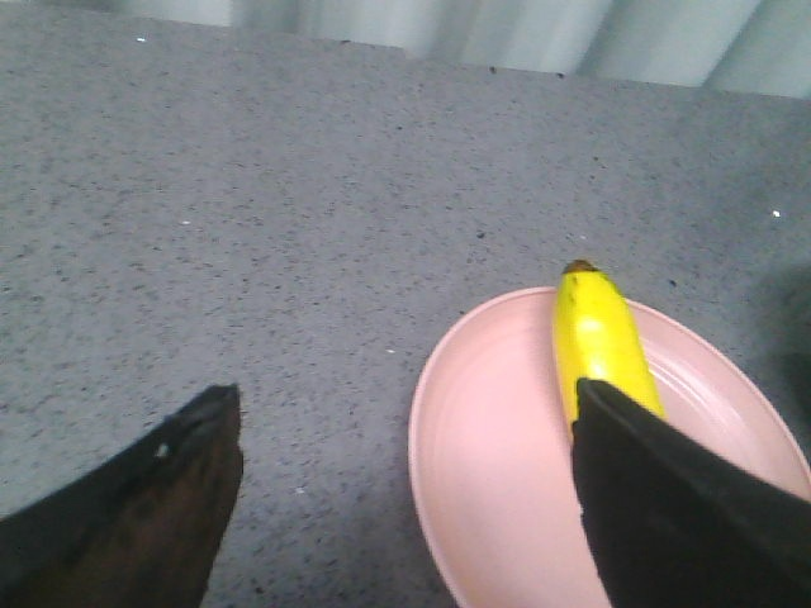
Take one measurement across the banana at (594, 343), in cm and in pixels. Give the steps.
True size ~ 3.8 cm
Edge pixels: (554, 351), (637, 335)
Apparent size = sqrt((637 - 554)**2 + (351 - 335)**2) = 85 px
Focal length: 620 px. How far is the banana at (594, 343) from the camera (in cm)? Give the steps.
Depth = focal length * true size / apparent size = 620 * 3.8 / 85 = 27.7 cm
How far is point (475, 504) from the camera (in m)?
0.274
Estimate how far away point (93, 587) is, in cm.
6.1
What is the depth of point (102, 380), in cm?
27.7
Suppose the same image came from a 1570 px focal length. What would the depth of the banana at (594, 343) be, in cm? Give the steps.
Depth = focal length * true size / apparent size = 1570 * 3.8 / 85 = 70.2 cm
